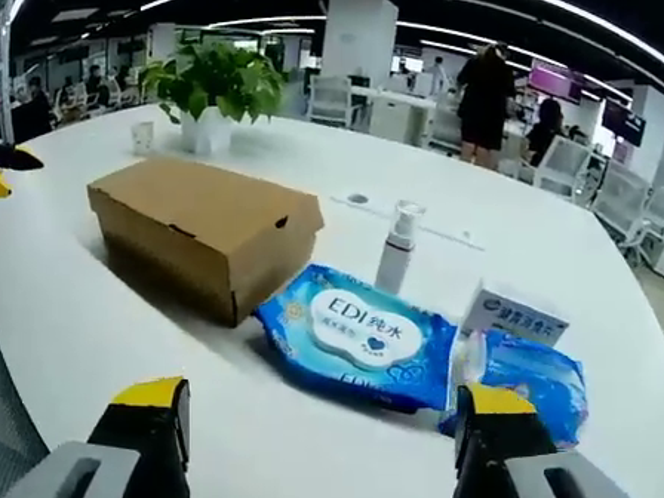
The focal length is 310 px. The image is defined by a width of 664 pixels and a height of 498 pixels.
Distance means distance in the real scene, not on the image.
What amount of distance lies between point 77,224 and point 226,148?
0.477m

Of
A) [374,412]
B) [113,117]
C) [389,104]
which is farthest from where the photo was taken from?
[389,104]

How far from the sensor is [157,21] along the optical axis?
448.2cm

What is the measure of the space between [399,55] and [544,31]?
303.2cm

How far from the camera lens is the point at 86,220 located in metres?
0.421

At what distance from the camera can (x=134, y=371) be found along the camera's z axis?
0.755 feet

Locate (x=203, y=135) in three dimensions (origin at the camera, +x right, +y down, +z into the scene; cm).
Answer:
(-33.0, -29.2, 72.3)

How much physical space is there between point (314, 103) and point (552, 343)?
134.74 inches

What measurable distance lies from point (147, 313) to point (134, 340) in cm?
3.9

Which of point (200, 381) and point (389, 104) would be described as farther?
point (389, 104)

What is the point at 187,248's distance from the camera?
0.883 feet

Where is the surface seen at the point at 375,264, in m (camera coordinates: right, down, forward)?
(0.060, 0.021, 0.424)

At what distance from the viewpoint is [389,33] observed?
15.742ft

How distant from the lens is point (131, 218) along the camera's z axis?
0.991ft

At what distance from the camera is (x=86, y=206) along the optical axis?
1.507ft

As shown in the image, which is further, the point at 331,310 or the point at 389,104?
the point at 389,104

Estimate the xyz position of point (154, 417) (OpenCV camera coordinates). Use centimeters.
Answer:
(-5.3, 5.2, 7.4)

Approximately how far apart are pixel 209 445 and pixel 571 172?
9.670ft

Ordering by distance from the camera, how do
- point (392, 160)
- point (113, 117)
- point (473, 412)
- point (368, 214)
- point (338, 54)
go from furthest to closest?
point (338, 54)
point (113, 117)
point (392, 160)
point (368, 214)
point (473, 412)

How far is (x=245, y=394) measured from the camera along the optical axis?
0.238 meters

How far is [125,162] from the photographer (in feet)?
2.189

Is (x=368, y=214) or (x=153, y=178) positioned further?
(x=368, y=214)

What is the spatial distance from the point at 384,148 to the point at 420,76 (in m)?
4.950
